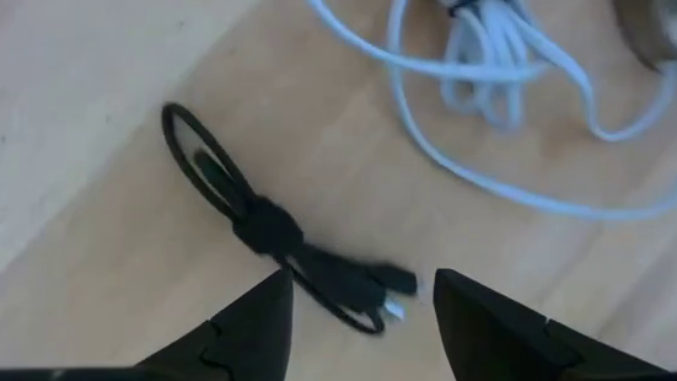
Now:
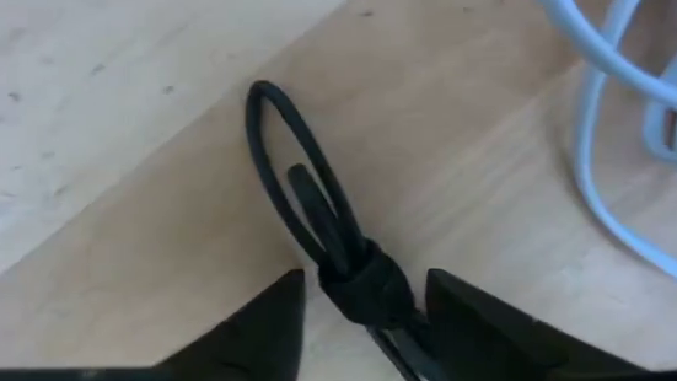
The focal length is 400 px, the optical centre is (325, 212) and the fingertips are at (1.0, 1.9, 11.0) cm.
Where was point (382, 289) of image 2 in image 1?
[278, 224]
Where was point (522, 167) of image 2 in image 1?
[371, 135]
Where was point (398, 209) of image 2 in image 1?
[290, 178]
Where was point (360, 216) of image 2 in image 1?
[253, 180]
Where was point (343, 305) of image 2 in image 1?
[249, 242]
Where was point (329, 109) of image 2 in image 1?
[225, 115]
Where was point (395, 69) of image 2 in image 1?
[261, 81]
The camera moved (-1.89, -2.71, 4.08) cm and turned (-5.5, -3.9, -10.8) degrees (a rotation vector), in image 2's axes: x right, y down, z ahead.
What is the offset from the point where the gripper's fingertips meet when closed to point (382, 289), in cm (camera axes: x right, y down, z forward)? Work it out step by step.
Match in image 1: (278, 224)
Lens distortion: small
With the camera's turn undone = (278, 224) rotated by (5.5, 3.9, 10.8) degrees = (307, 179)
Shift in y = 179 - 289 = -110 px
Pixels from centre = 179 - 212 = -33 px
Depth = (focal length · move down - pixels from centre · move ahead) / shift = (400 · (-2.71) - (-33) · 4.08) / (-110) = (-1084 - (-134.64)) / (-110) = -949.36 / (-110) = 8.6 cm
Right of the camera = (x - centre x) · depth / focal length = (382 - 325) · 8.6 / 400 = 1.2 cm
Down from the camera = (y - centre y) · depth / focal length = (289 - 212) · 8.6 / 400 = 1.7 cm
From the fingertips = (right, down, depth) - fingertips = (1.2, 1.7, 8.6) - (1.0, 1.9, 11.0) = (0.2, -0.2, -2.4) cm
Between the fingers? maybe
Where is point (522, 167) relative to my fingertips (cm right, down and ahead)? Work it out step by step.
Match in image 1: (371, 135)
Lens distortion: small
With the camera's turn undone = (371, 135) rotated by (5.5, 3.9, 10.8) degrees = (418, 106)
Shift in x = 418 - 522 = -104 px
Pixels from centre = 418 - 325 = 93 px
Depth = (focal length · move right - pixels from centre · move ahead) / shift = (400 · (-1.89) - 93 · 4.08) / (-104) = (-756 - 379.44) / (-104) = -1135.44 / (-104) = 10.9 cm
Right of the camera = (x - centre x) · depth / focal length = (522 - 325) · 10.9 / 400 = 5.4 cm
Down from the camera = (y - centre y) · depth / focal length = (167 - 212) · 10.9 / 400 = -1.2 cm
From the fingertips = (right, down, depth) - fingertips = (5.4, -1.2, 10.9) - (1.0, 1.9, 11.0) = (4.4, -3.1, -0.1) cm
Between the fingers? no
